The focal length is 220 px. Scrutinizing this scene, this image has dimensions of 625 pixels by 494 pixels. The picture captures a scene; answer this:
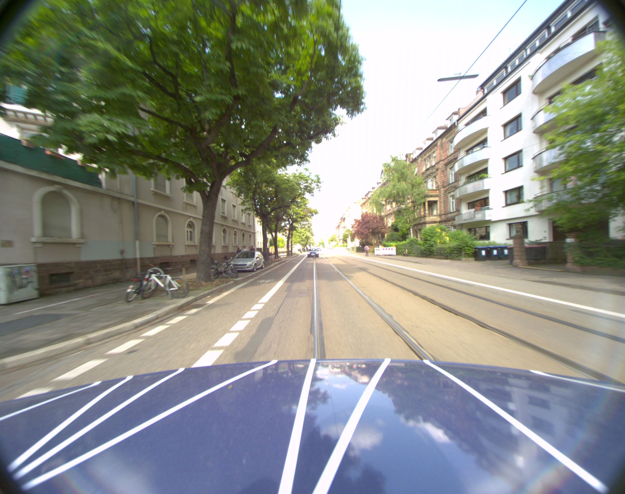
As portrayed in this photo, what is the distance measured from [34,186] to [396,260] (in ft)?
78.2

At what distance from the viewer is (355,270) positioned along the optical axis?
14.1 meters

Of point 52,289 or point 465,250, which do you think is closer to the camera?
point 52,289

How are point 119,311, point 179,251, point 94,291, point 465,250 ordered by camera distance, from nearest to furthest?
point 119,311, point 94,291, point 179,251, point 465,250

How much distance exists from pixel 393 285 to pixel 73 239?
40.5ft

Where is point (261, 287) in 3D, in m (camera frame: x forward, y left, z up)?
(9.68, 2.28, -1.70)

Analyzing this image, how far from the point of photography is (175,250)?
561 inches

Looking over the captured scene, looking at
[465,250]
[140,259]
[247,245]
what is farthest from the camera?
[247,245]

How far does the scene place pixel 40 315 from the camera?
5.75 metres

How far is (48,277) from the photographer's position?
737cm

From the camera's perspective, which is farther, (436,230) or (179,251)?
(436,230)

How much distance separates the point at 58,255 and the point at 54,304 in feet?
7.17

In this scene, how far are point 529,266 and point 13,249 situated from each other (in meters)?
21.4

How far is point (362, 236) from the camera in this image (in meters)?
45.6

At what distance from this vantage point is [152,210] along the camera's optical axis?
12354 millimetres

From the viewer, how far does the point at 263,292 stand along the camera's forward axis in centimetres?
865

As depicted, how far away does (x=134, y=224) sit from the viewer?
1093cm

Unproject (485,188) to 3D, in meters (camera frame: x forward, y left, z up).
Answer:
(20.54, -16.08, 5.74)

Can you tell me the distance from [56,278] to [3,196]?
290 centimetres

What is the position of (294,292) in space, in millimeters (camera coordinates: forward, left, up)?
(8324, 749, -1618)

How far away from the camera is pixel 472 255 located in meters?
16.7

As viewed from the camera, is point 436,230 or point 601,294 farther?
point 436,230

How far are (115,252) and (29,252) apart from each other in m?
2.98
